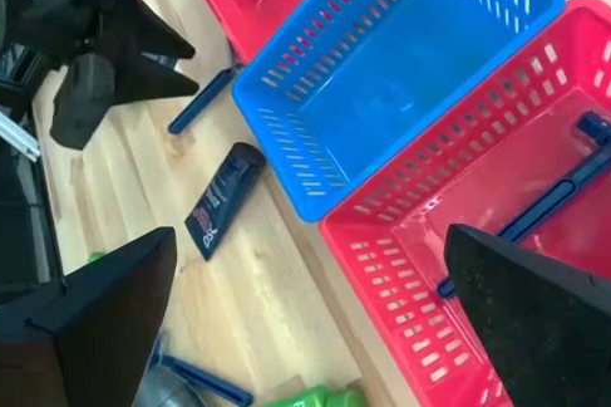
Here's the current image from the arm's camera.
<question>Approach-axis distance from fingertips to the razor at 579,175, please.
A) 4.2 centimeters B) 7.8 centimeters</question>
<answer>B</answer>
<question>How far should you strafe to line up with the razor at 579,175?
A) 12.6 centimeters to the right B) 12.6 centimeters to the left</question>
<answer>A</answer>
